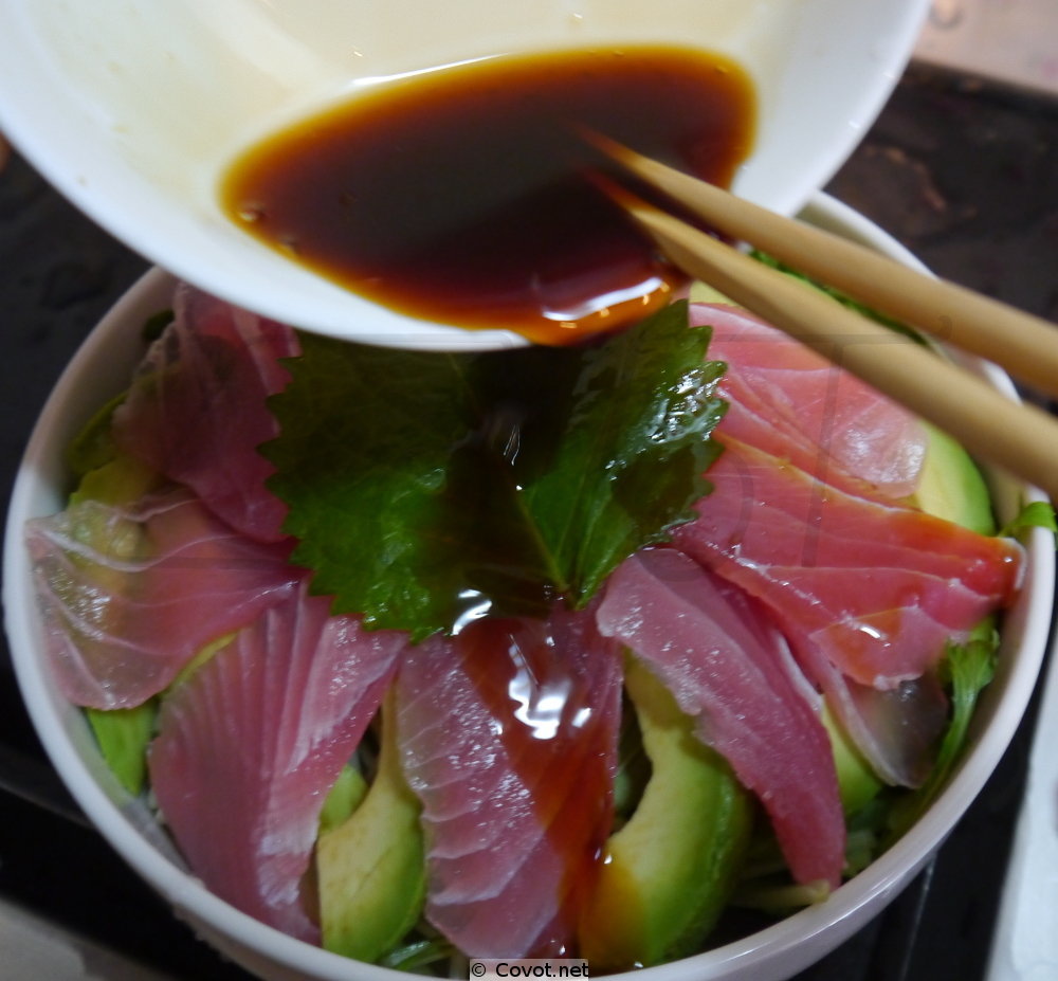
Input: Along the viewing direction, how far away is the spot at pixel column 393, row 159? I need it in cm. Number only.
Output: 23.8
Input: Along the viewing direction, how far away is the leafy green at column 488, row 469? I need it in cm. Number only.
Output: 25.5
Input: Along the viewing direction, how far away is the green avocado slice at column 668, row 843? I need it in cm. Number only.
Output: 23.0
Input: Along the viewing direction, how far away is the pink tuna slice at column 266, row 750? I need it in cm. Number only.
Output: 24.0
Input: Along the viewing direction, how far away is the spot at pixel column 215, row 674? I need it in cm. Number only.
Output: 25.0
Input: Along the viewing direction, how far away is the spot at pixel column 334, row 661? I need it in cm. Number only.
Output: 24.2
